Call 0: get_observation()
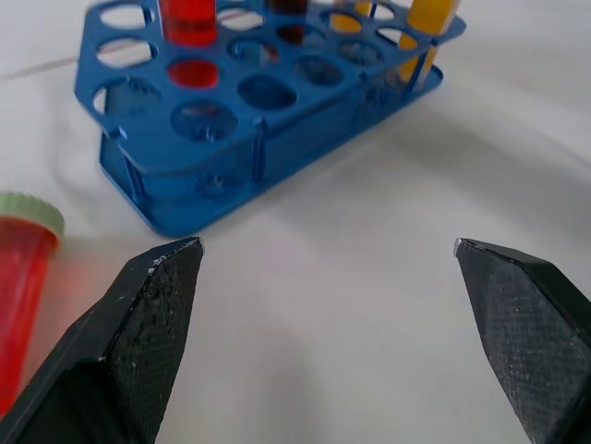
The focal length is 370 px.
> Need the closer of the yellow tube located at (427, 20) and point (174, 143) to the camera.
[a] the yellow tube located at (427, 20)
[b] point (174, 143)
b
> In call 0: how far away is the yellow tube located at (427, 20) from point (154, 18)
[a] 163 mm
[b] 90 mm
a
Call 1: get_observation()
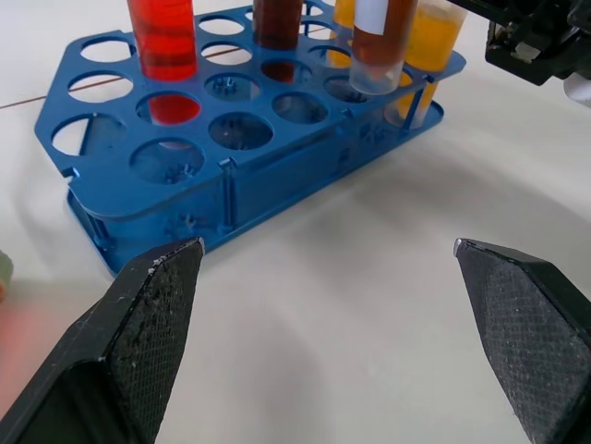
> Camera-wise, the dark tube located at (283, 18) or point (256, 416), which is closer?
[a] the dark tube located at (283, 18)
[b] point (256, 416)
b
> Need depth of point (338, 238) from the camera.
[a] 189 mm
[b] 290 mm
a
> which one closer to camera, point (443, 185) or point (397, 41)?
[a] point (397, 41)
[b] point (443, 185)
a
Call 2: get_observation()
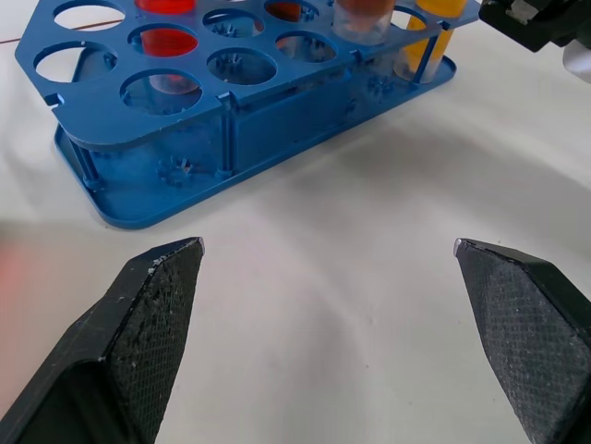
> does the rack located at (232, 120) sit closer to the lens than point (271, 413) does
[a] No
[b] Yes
a
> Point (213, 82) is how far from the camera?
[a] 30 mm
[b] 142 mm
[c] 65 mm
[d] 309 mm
b
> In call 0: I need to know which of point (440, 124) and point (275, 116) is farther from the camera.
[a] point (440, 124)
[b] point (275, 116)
a
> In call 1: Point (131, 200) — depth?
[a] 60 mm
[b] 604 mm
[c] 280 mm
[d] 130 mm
d
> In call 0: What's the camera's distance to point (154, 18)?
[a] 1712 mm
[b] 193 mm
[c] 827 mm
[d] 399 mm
b
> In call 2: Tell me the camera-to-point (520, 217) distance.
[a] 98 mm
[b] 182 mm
b
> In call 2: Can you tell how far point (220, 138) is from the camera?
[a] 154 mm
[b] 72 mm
a
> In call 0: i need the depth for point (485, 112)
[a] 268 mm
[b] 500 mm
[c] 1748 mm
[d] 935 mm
a
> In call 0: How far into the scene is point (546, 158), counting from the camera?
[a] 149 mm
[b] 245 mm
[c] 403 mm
b
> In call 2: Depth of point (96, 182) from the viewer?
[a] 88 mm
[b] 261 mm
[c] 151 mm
c
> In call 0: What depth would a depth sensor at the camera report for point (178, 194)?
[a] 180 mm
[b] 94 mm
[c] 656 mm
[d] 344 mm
a
